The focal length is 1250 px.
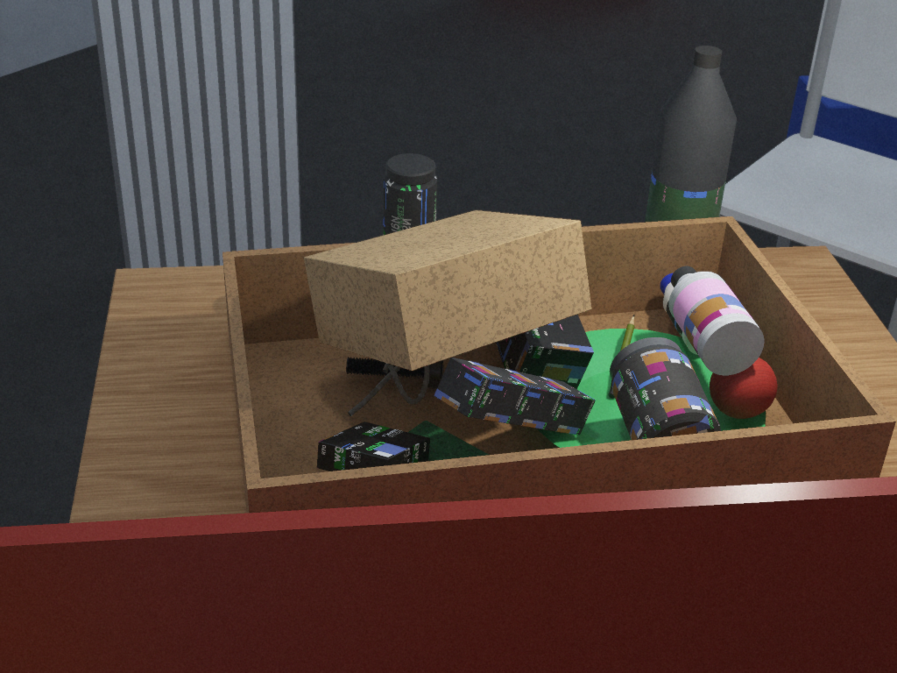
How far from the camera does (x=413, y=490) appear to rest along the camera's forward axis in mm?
1096

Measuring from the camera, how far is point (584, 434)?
4.318 ft

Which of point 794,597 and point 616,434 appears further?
point 616,434

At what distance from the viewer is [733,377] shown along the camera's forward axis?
4.237 ft

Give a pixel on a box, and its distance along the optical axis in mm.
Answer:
[448, 286], 1163 mm

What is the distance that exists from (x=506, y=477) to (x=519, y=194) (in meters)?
2.350

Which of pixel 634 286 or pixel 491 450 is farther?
pixel 634 286

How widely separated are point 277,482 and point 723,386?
1.620 ft

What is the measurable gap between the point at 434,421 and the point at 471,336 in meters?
0.177

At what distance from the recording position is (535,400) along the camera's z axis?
1.216 m

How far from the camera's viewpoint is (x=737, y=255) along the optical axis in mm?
1458

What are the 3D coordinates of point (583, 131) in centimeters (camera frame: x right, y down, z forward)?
(40.5, -61.2, 374.4)

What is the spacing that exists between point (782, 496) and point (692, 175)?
59.5 cm

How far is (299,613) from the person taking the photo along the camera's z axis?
943mm

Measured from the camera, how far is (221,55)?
272.0 cm

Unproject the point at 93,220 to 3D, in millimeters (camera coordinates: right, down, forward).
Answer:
(-907, -296, 3197)

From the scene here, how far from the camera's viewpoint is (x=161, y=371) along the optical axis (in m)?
1.396

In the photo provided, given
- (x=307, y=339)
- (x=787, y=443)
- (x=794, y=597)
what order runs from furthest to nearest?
(x=307, y=339), (x=787, y=443), (x=794, y=597)
